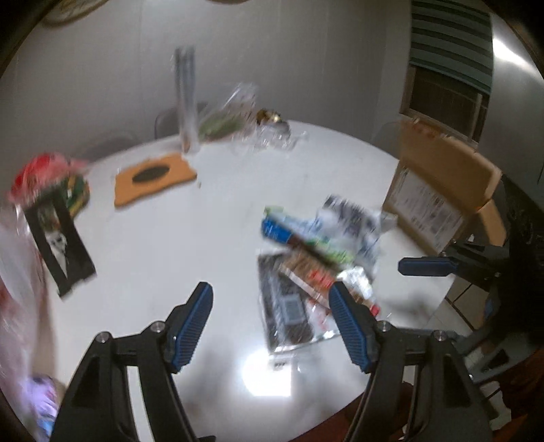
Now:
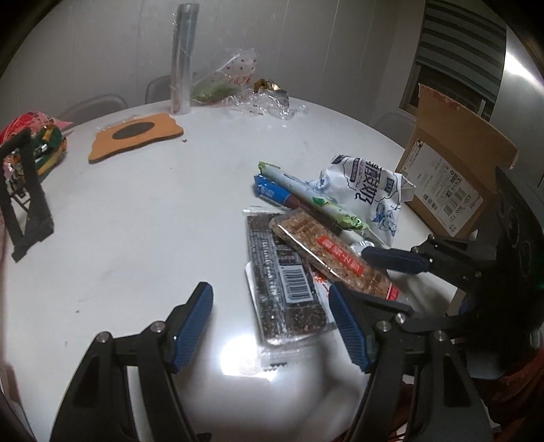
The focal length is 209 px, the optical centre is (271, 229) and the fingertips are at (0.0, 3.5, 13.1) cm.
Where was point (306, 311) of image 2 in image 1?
[299, 328]
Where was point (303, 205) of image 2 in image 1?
[301, 245]
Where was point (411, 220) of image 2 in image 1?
[400, 242]
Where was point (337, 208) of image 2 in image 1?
[326, 248]
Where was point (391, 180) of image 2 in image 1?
[371, 219]
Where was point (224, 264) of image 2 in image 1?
[240, 295]
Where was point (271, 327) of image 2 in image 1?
[275, 340]
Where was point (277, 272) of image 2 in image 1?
[280, 301]
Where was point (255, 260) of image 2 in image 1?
[264, 293]
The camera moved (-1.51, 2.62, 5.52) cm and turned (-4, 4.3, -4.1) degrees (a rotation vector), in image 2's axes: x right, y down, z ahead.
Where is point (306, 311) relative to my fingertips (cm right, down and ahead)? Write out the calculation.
In image 1: (299, 328)
Lens distortion: small
Without the rotation = (299, 328) rotated by (4, -4.3, 4.1) degrees = (276, 311)
Shift in x = 276 − 306 = -30 px
Pixels from centre = 276 − 271 = 5 px
Depth = (focal length × move right − pixels from centre × move ahead) / shift = (209 × (-1.51) − 5 × 5.52) / (-30) = (-315.59 − 27.6) / (-30) = -343.19 / (-30) = 11.4 cm
Right of the camera ≈ 2.1 cm
Down from the camera ≈ 4.8 cm
From the fingertips = (right, down, depth) − fingertips = (2.1, 4.8, 11.4) − (0.0, 3.5, 13.1) = (2.1, 1.3, -1.7) cm
If I closed now, would that point be between the fingertips? maybe
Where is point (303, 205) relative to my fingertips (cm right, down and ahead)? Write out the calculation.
In image 1: (301, 245)
Lens distortion: small
Without the rotation = (301, 245) rotated by (4, -4.3, 4.1) degrees = (284, 232)
Shift in y = 232 − 205 = 27 px
Pixels from centre = 232 − 229 = 3 px
Depth = (focal length × move down − pixels from centre × move ahead) / shift = (209 × 2.62 − 3 × 5.52) / 27 = (547.58 − 16.56) / 27 = 531.02 / 27 = 19.7 cm
Right of the camera = (x − centre x) × depth / focal length = (303 − 271) × 19.7 / 209 = 3.0 cm
Down from the camera = (y − centre y) × depth / focal length = (205 − 229) × 19.7 / 209 = -2.3 cm
From the fingertips = (right, down, depth) − fingertips = (3.0, -2.3, 19.7) − (0.0, 3.5, 13.1) = (3.0, -5.8, 6.6) cm
If I closed now, would that point be between the fingertips? no
